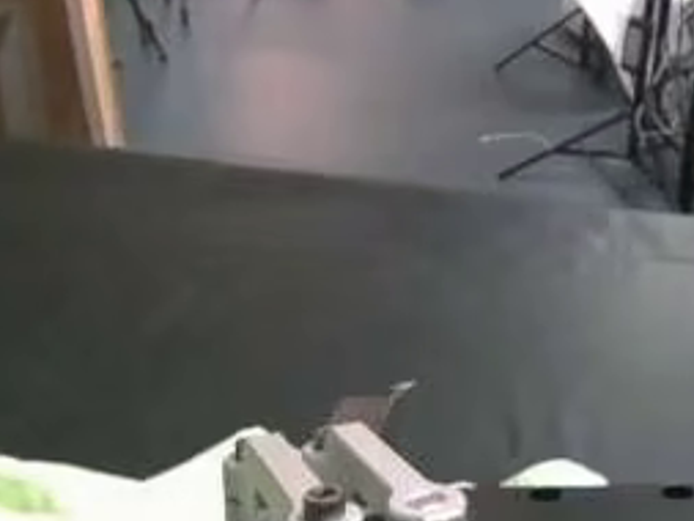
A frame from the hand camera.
Input: Now find how far the spot at 100,286 is from the spot at 687,154. (Unit: metres)
Output: Just about 1.95 m.
Input: depth from camera for the spot at 149,313
(Unit: metres)
Output: The depth is 0.50 m.
Input: Give the depth of the spot at 100,286 relative to the camera. (Unit: metres)
Output: The spot at 100,286 sits about 0.52 m away.
